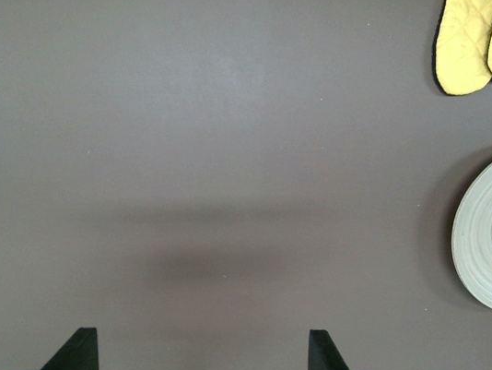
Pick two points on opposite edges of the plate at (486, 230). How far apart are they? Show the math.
Real size ~ 22.4 cm
Edges: (485, 170), (485, 304)
Size in the image = 304 - 170 = 134 px
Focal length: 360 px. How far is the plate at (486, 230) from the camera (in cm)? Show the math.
Distance from the camera = focal length * real size / size in the image = 360 * 22.4 / 134 = 60.2 cm
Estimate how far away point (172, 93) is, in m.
0.543
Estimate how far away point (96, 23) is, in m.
0.522
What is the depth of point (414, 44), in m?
0.543
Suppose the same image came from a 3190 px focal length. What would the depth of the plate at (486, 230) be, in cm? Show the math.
Distance from the camera = focal length * real size / size in the image = 3190 * 22.4 / 134 = 533.3 cm
